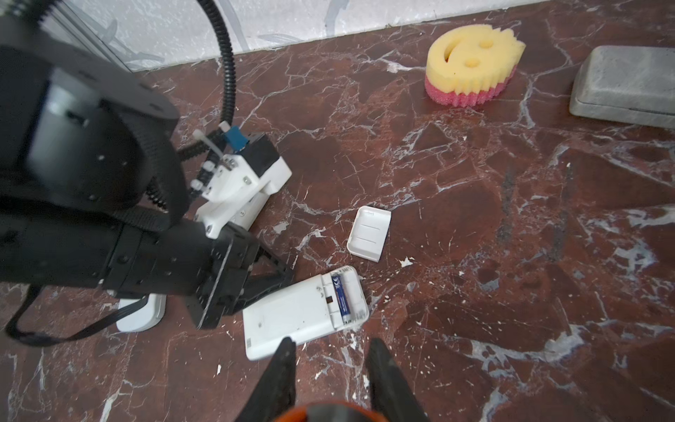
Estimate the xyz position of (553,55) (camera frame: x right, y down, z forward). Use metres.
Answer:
(0.293, -0.192, 0.310)

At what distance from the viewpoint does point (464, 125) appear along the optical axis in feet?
0.988

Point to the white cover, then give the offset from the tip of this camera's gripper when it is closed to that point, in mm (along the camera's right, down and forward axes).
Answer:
(369, 234), offset (46, -28, 172)

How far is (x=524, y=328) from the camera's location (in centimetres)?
20.3

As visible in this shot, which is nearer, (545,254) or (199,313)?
(199,313)

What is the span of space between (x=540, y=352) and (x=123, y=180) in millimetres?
315

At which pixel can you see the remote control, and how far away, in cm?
(292, 317), 23.8 cm

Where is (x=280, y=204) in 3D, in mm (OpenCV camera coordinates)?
(-65, -10, 322)

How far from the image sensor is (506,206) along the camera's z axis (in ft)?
0.813

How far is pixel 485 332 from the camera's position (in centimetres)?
20.8

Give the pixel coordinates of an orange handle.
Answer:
(329,411)

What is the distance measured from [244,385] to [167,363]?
0.336 ft

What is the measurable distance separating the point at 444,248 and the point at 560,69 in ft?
0.889

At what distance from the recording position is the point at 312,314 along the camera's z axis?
23.5 cm

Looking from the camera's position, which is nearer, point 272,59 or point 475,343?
point 475,343

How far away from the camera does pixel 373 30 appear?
16.94 inches

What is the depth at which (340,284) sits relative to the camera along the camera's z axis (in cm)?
24.5

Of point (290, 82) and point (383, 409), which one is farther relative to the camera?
point (290, 82)

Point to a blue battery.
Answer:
(341, 297)

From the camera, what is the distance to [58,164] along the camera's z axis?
10.8 cm

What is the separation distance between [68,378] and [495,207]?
53.8cm
